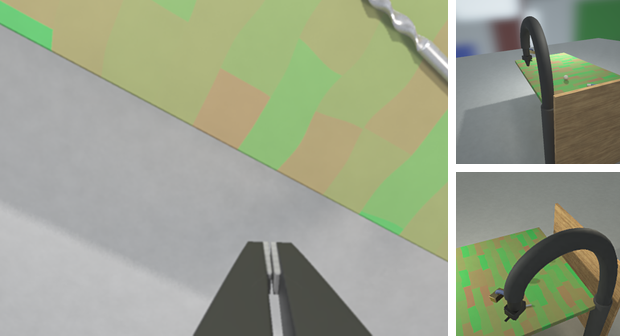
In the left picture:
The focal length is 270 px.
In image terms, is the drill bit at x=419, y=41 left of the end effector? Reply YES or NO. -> NO
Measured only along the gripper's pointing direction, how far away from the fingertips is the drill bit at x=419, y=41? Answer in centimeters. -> Approximately 11.9 centimeters.
